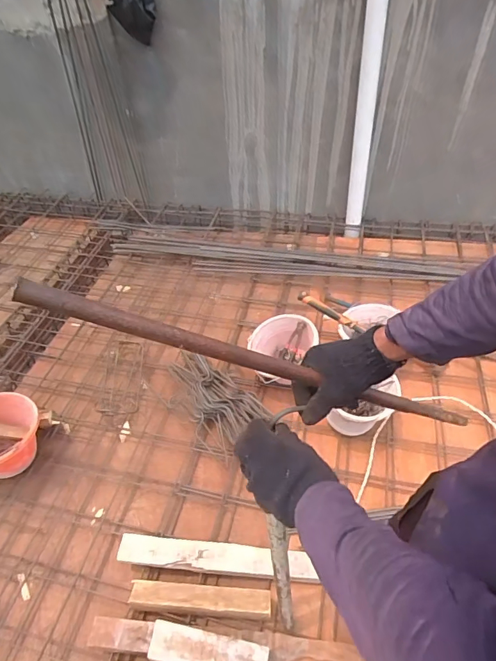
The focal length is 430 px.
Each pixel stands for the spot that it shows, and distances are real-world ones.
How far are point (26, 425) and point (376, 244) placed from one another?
5.836 feet

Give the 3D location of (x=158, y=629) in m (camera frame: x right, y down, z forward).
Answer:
(-0.202, 0.675, 0.932)

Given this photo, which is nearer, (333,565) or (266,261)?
(333,565)

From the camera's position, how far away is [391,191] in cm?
224.2

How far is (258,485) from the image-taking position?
18.18 inches

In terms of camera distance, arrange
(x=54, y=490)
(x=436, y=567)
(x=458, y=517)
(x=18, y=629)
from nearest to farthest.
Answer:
(x=436, y=567) → (x=458, y=517) → (x=18, y=629) → (x=54, y=490)

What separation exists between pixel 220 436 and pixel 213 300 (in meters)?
0.740

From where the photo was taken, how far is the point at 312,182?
2203 millimetres

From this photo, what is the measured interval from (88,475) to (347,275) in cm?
137.5

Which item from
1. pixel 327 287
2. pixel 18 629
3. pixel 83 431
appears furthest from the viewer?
pixel 327 287

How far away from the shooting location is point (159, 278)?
2154mm

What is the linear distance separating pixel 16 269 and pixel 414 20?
2.188 meters

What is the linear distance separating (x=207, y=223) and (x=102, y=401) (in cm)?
122.9

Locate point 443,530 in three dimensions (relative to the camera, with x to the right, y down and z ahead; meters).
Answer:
(0.169, 0.174, 0.370)

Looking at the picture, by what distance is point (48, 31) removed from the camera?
227.4 cm

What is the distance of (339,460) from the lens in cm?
135.2

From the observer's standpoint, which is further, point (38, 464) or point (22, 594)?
point (38, 464)

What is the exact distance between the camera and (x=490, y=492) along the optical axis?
1.132 ft

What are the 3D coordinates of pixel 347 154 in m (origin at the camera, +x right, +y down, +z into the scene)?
(0.478, -0.853, 2.163)

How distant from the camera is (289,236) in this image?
90.28 inches

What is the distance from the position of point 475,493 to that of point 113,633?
97.5 cm

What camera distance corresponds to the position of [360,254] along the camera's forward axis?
2132mm

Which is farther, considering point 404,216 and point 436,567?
point 404,216
